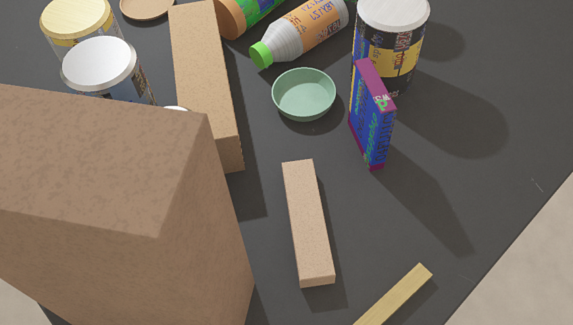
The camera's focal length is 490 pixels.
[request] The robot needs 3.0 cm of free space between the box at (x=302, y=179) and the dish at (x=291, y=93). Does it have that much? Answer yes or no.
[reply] Yes.
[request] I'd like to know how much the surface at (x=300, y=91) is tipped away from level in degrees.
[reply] 0 degrees.
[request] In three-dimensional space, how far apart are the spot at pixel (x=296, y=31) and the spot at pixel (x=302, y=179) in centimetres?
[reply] 19.0 cm.
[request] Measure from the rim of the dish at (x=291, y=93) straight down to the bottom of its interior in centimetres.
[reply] 1.6 cm.
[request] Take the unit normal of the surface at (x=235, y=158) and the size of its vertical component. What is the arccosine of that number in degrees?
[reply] 90 degrees.
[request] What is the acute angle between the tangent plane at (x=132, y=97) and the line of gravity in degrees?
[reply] 0 degrees.
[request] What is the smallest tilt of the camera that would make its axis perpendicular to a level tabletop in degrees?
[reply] 33 degrees.
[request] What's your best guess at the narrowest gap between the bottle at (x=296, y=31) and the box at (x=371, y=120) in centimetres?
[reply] 10.5 cm.
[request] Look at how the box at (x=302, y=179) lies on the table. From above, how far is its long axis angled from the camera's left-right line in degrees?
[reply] 82 degrees.
